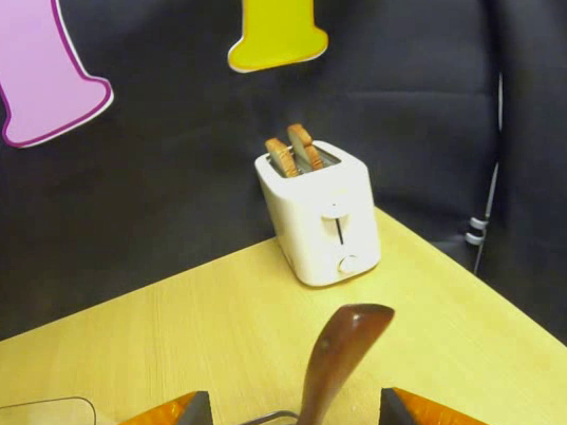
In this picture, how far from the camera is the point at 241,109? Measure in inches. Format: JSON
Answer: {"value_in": 19.5}
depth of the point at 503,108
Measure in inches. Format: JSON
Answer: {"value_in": 20.4}
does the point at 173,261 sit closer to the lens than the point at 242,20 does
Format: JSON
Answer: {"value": false}
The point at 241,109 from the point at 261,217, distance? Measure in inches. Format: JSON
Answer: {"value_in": 9.0}
